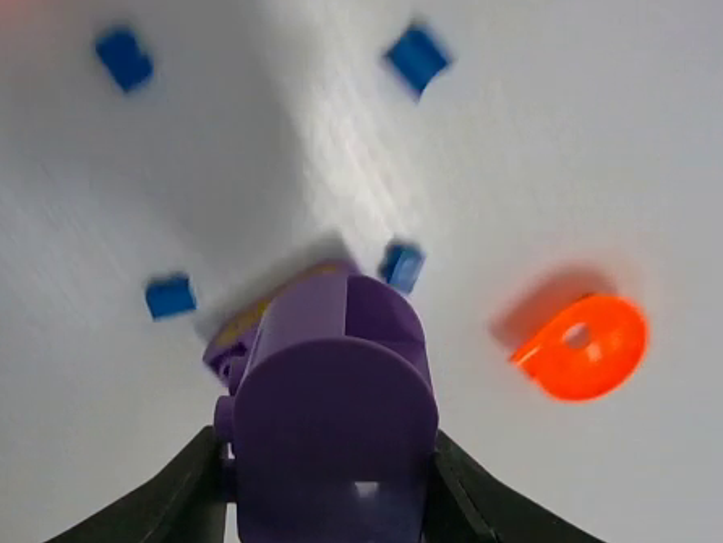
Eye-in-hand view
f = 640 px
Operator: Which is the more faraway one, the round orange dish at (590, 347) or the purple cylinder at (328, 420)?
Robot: The round orange dish is farther.
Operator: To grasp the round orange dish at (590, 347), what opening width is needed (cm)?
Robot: Close to 4.5 centimetres.
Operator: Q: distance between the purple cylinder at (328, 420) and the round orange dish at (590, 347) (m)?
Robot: About 0.184 metres apart.
